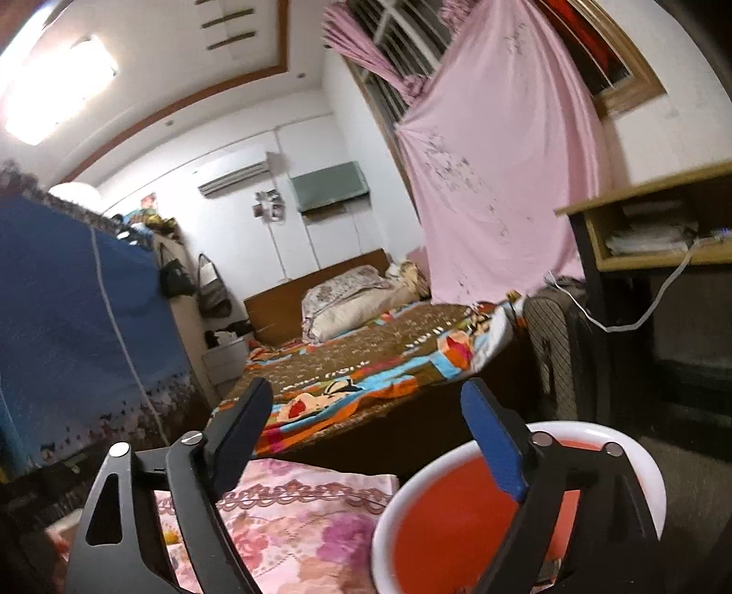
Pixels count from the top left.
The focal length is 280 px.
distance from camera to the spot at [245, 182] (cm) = 250.6
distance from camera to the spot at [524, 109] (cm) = 71.5
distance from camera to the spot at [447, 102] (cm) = 109.5
